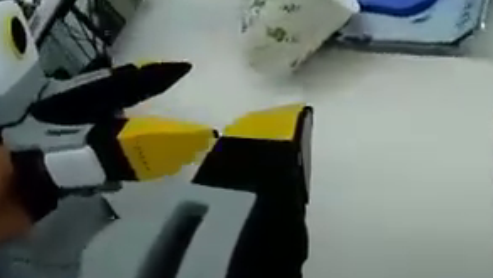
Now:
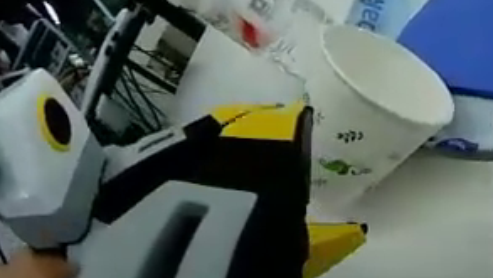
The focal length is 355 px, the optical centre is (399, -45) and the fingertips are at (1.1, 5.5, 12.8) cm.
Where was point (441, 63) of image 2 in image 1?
out of view
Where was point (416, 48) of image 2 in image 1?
out of view
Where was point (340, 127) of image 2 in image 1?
[287, 1]
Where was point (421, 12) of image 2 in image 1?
out of view
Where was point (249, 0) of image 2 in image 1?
out of view
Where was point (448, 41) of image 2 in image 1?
out of view
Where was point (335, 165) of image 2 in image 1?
[276, 33]
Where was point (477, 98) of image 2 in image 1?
[376, 13]
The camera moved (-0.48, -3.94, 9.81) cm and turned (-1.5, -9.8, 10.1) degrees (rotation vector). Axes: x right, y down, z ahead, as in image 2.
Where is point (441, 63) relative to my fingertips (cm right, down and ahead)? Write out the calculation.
Match in image 1: out of view, so can't triangulate
Estimated depth: about 19.4 cm
Right of the camera: about 2.4 cm
Down from the camera: about 6.1 cm
From the fingertips = (right, down, depth) - fingertips = (2.4, 6.1, 19.4) - (1.1, 5.5, 12.8) = (1.3, 0.6, 6.6) cm
Would the fingertips close on that exact spot? no
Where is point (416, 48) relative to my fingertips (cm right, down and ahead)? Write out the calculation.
Match in image 1: out of view, so can't triangulate
Estimated depth: about 21.3 cm
Right of the camera = (x - centre x) * depth / focal length = (416 - 399) * 21.3 / 355 = 1.0 cm
Down from the camera = (y - centre y) * depth / focal length = (48 - (-45)) * 21.3 / 355 = 5.6 cm
From the fingertips = (right, down, depth) - fingertips = (1.0, 5.6, 21.3) - (1.1, 5.5, 12.8) = (-0.1, 0.1, 8.5) cm
Would the fingertips close on that exact spot? no
